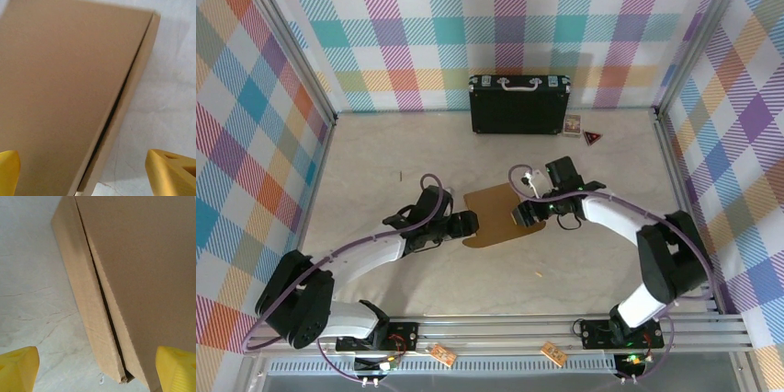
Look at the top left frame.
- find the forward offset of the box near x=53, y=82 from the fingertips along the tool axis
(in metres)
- 0.046 metres
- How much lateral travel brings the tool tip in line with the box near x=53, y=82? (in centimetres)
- 2.2 centimetres to the left
